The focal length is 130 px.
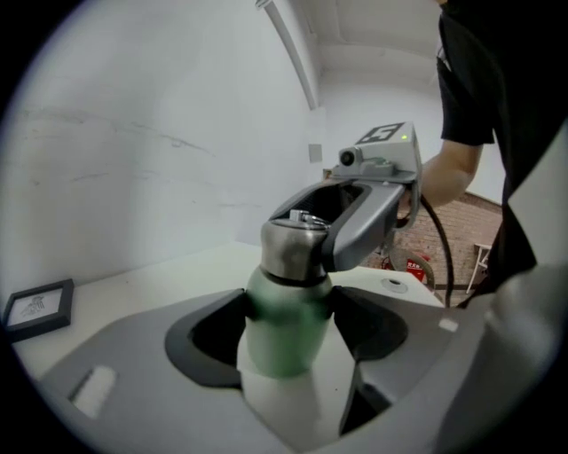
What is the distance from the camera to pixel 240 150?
439 mm

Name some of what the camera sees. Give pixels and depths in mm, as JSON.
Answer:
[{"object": "bottle", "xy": [284, 340], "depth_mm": 87}]

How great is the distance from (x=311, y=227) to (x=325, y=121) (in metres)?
1.78

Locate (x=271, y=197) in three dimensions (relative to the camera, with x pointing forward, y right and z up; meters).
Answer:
(0.717, -0.080, 0.158)

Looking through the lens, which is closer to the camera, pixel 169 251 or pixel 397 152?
pixel 397 152

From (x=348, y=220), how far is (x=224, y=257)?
1.101ft

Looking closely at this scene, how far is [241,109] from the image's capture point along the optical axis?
1.275ft

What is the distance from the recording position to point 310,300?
0.286ft

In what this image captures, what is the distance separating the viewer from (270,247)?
93mm

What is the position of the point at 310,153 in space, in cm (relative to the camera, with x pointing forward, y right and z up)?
(137.1, 27.0, 80.6)

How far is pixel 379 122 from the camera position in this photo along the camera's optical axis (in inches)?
44.93

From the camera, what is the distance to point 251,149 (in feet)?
1.63

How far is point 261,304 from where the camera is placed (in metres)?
0.09

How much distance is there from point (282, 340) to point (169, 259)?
326 millimetres

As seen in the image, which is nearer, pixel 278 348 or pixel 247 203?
pixel 278 348

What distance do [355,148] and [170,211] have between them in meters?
0.37

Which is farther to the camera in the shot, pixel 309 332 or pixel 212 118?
pixel 212 118

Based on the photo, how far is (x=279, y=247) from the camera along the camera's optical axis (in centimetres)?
8.9
